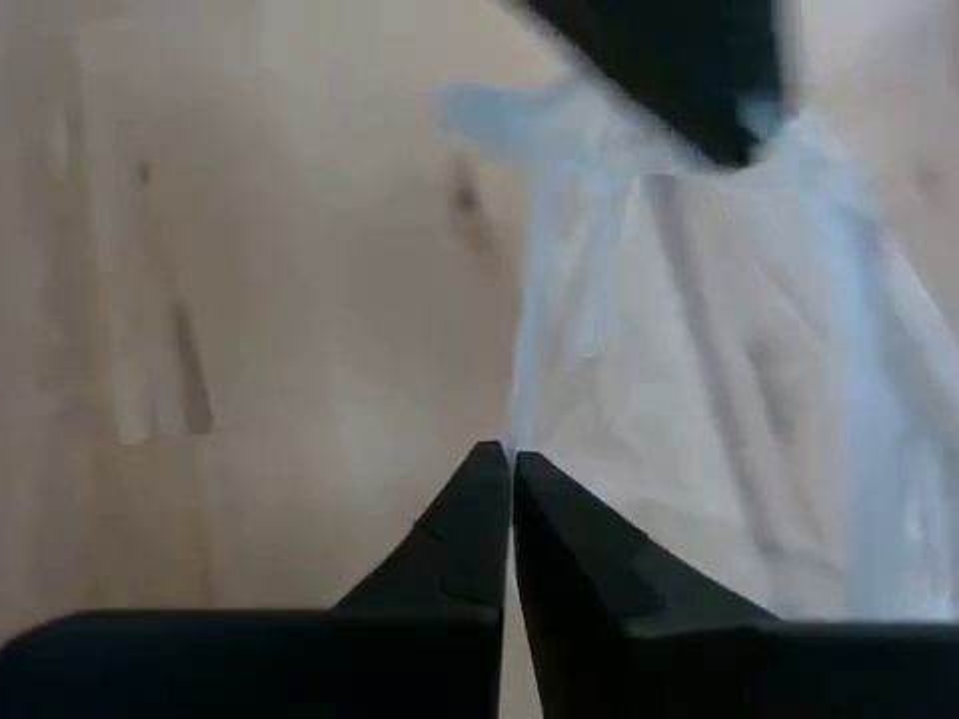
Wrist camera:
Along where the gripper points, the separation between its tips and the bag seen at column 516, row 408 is 4 cm.
